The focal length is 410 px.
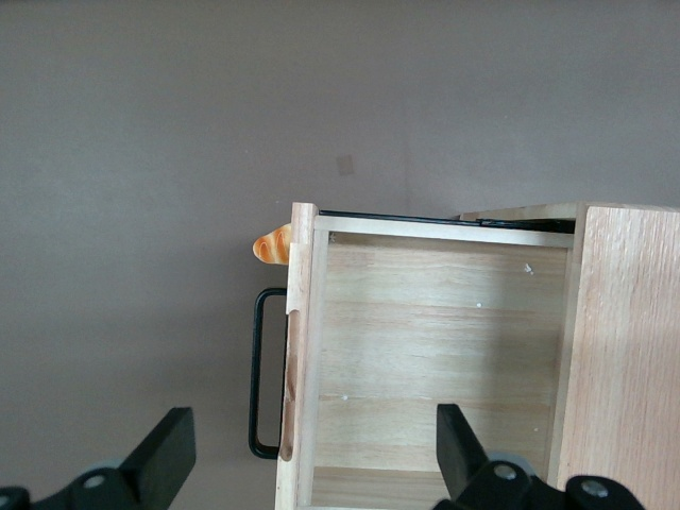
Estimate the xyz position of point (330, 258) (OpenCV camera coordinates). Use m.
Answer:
(-0.013, -0.003, 0.427)

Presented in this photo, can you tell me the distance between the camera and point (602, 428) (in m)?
0.34

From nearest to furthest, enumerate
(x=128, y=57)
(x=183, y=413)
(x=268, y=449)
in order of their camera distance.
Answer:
(x=183, y=413) < (x=268, y=449) < (x=128, y=57)

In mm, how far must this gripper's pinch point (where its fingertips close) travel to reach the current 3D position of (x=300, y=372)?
188

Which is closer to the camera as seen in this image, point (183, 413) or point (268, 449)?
point (183, 413)

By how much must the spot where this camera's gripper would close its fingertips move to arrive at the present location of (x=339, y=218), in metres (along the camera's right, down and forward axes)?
(0.009, -0.090, 0.199)

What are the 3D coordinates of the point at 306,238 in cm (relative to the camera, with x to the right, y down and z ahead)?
(-3.0, -1.8, 33.2)

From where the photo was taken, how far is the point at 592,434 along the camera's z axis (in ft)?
1.10

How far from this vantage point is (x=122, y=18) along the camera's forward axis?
1.995 feet

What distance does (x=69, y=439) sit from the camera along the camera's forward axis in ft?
2.15

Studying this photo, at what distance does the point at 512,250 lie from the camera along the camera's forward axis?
0.44 m

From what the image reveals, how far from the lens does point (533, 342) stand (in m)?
0.45

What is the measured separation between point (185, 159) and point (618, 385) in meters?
0.61

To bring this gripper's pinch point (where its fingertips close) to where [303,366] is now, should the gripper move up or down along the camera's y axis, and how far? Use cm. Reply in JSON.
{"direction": "down", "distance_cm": 3.6}

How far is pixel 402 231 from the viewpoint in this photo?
37.4cm

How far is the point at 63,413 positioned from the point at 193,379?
0.706 feet

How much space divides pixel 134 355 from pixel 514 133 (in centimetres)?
69.3

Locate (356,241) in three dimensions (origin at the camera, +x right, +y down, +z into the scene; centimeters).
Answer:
(1.4, -2.0, 42.7)

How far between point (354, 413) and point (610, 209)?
312 mm

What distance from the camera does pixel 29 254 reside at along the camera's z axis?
0.63 meters

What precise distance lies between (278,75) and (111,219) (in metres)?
0.34

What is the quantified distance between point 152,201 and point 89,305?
19.2cm

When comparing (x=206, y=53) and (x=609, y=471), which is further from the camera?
(x=206, y=53)

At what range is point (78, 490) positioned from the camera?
0.10 m

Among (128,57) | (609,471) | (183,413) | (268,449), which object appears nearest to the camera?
(183,413)

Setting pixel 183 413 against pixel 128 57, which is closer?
pixel 183 413

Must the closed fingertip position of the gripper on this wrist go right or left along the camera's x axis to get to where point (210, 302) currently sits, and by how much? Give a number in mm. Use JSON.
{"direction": "left", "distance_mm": 196}
